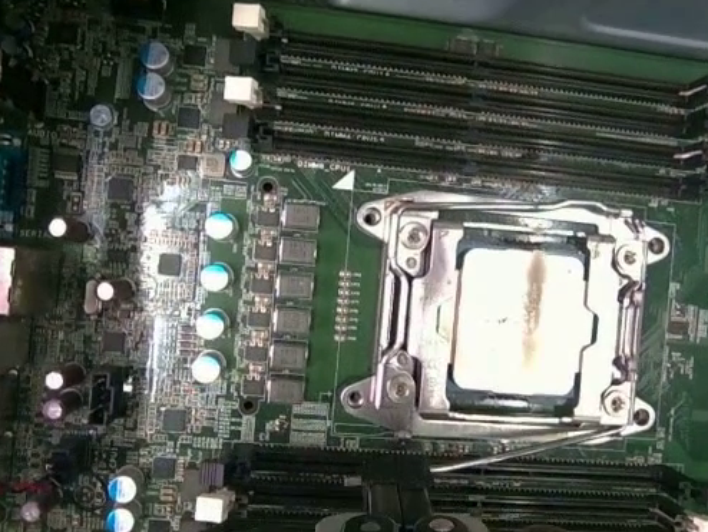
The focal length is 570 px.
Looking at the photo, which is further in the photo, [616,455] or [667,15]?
[616,455]

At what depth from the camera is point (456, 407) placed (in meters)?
0.176

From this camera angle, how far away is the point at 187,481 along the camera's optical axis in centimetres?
16.8

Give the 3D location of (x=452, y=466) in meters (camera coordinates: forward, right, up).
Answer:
(0.178, 0.031, -0.063)

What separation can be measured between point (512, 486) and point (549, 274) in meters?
0.069

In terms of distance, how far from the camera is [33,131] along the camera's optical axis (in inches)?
6.59

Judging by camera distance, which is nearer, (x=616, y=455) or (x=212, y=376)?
(x=212, y=376)

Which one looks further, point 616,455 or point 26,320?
point 616,455

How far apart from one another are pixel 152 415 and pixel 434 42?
144 millimetres

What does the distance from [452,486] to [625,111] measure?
0.434ft

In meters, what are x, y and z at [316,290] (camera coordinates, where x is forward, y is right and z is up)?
(0.175, -0.012, -0.008)

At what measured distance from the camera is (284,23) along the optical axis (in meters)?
0.173

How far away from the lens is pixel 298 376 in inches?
6.76

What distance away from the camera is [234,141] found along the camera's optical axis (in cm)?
17.2

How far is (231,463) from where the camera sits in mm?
158

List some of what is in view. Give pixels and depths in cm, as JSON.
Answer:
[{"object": "cpu", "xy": [522, 324], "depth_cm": 17.3}, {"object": "metal bracket", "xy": [404, 276], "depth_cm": 17.3}, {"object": "green motherboard", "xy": [334, 390], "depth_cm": 17.6}]

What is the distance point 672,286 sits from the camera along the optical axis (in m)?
0.187

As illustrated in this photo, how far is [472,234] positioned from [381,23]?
0.072 meters
